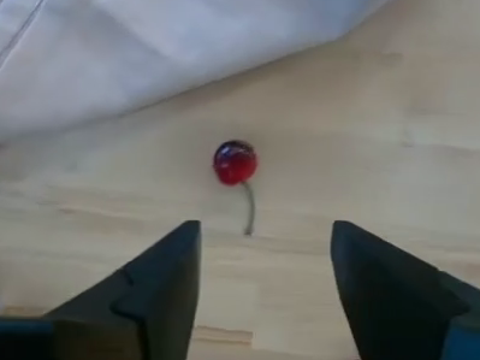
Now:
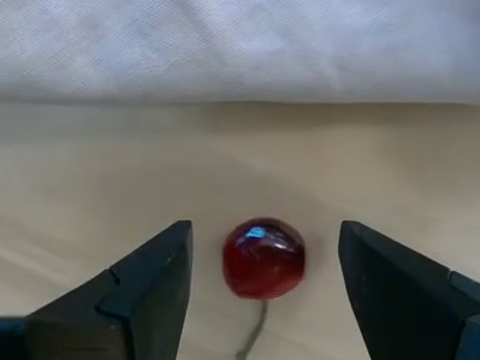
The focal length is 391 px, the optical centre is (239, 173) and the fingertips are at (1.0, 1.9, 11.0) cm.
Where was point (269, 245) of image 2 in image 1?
[235, 153]
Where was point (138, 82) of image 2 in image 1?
[140, 94]
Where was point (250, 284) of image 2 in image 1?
[232, 176]
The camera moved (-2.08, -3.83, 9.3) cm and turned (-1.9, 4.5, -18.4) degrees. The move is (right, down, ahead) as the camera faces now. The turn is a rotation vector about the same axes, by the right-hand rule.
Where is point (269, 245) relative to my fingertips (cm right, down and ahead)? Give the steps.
Same point in image 1: (235, 153)
Lens distortion: small
Without the rotation = (235, 153) rotated by (1.9, -4.5, 18.4) degrees = (213, 135)
Disparity in y = 135 − 245 = -110 px
Pixels from centre = 135 − 173 = -38 px
Depth = (focal length × move down − pixels from centre × move ahead) ÷ disparity = (391 × (-3.83) − (-38) × 9.3) ÷ (-110) = (-1497.53 − (-353.4)) ÷ (-110) = -1144.13 ÷ (-110) = 10.4 cm
Right of the camera = (x − centre x) × depth ÷ focal length = (269 − 239) × 10.4 ÷ 391 = 0.8 cm
Down from the camera = (y − centre y) × depth ÷ focal length = (245 − 173) × 10.4 ÷ 391 = 1.9 cm
Offset = (right, down, depth) − fingertips = (0.8, 1.9, 10.4) − (1.0, 1.9, 11.0) = (-0.2, 0.0, -0.6) cm
Between the fingers? yes
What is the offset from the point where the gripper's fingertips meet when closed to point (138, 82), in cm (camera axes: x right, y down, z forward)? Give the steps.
Same point in image 1: (140, 94)
Lens distortion: small
Without the rotation = (140, 94) rotated by (1.9, -4.5, 18.4) degrees = (139, 46)
Disparity in y = 46 − 82 = -36 px
Pixels from centre = 46 − 173 = -127 px
Depth = (focal length × move down − pixels from centre × move ahead) ÷ disparity = (391 × (-3.83) − (-127) × 9.3) ÷ (-36) = (-1497.53 − (-1181.1)) ÷ (-36) = -316.43 ÷ (-36) = 8.8 cm
Right of the camera = (x − centre x) × depth ÷ focal length = (138 − 239) × 8.8 ÷ 391 = -2.3 cm
Down from the camera = (y − centre y) × depth ÷ focal length = (82 − 173) × 8.8 ÷ 391 = -2.0 cm
Offset = (right, down, depth) − fingertips = (-2.3, -2.0, 8.8) − (1.0, 1.9, 11.0) = (-3.3, -3.9, -2.2) cm
Between the fingers? no
